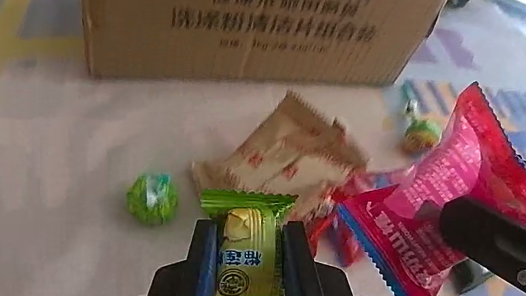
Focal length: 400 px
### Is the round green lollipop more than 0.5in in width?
yes

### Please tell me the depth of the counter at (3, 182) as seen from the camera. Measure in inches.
~7.4in

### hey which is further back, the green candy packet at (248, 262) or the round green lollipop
the round green lollipop

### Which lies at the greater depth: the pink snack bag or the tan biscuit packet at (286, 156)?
the tan biscuit packet

